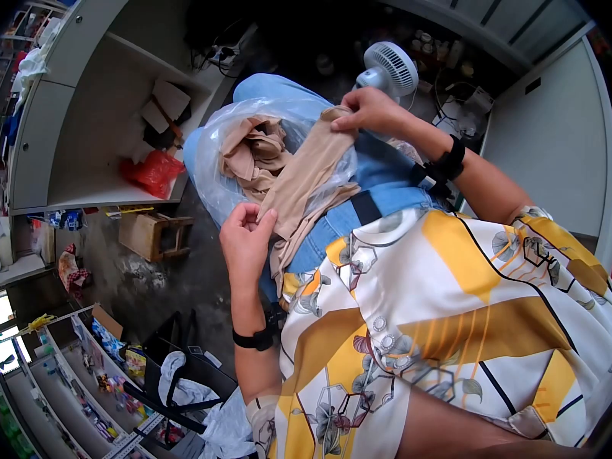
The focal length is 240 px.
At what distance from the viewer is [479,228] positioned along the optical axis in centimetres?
19.1

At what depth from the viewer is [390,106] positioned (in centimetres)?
28.1

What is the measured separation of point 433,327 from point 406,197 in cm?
19.7

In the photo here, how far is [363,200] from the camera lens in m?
0.338

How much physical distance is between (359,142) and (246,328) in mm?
347

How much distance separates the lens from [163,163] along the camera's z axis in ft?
3.342

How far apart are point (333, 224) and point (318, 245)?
35mm

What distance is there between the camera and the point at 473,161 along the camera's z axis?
25.3 centimetres

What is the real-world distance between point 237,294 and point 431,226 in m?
0.260

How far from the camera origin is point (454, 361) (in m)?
0.127

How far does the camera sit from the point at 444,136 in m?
0.264

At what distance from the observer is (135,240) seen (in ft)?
3.119

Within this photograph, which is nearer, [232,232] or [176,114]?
[232,232]

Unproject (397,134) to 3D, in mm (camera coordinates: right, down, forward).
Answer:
(124, -130, 286)

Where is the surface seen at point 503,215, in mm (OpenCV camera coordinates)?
(280, -22, 247)

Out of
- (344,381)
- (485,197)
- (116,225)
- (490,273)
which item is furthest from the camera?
(116,225)

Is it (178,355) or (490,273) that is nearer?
(490,273)

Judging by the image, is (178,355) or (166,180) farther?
(166,180)

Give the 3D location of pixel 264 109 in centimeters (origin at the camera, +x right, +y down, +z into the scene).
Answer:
(-6.6, -19.3, 34.1)

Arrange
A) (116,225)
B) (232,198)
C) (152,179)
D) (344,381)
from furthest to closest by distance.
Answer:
(116,225) > (152,179) > (232,198) > (344,381)

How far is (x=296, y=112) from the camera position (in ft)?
1.160

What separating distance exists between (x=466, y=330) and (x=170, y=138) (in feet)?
4.412

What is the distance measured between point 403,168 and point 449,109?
89.0 cm
